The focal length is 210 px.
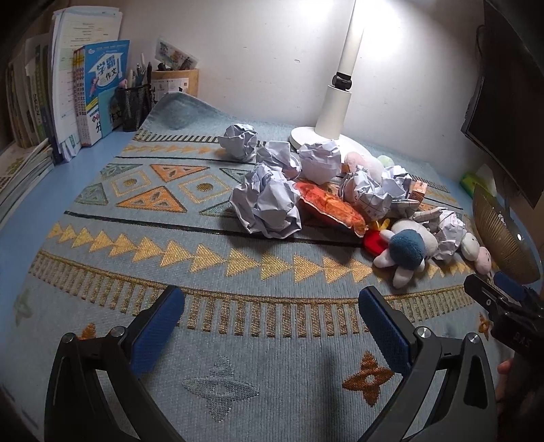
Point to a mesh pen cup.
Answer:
[136,105]

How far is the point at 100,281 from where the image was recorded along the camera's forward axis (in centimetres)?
12.0

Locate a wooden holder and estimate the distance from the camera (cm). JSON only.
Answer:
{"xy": [177, 82], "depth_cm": 26.8}

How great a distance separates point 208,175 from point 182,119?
181 millimetres

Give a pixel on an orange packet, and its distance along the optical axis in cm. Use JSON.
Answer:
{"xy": [330, 207], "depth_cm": 17.5}

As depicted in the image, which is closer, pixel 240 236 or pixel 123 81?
pixel 240 236

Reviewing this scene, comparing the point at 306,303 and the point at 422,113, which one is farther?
the point at 422,113

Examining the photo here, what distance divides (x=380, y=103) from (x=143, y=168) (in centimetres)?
47.3

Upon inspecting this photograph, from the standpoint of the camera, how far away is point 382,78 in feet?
1.030

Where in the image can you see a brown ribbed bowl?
(500,238)

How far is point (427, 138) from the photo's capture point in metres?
0.394

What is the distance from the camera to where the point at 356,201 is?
17.6 cm

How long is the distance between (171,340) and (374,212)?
0.630 feet

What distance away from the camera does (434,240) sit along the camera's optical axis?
0.166 metres

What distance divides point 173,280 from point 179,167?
0.163 m

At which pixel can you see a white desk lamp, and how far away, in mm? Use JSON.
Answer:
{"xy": [335, 112], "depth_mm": 318}

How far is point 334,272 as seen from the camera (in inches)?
6.54

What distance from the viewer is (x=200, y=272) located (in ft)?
0.485

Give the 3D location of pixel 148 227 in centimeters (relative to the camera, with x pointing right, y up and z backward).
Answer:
(-11.1, 0.0, -16.8)

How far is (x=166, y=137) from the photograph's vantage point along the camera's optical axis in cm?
30.4

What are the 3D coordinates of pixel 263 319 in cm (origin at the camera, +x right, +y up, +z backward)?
(-0.4, -6.2, -13.0)

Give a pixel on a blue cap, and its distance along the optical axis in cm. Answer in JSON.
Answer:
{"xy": [408, 248], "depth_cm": 14.7}

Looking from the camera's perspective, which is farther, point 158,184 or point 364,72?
point 364,72
